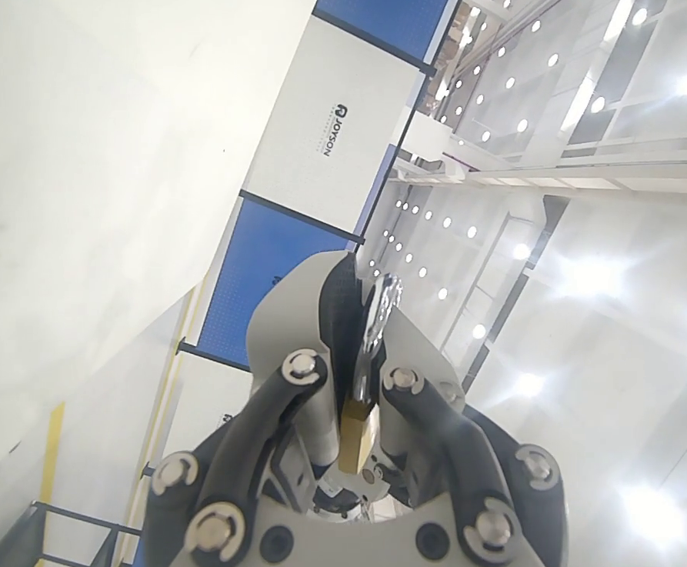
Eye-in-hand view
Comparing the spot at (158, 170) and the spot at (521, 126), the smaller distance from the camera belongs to the spot at (158, 170).
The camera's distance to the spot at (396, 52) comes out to 2.7 meters.
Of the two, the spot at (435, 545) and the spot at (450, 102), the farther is the spot at (450, 102).
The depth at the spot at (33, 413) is 0.3 meters.
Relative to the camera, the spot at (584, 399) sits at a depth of 4.5 meters.
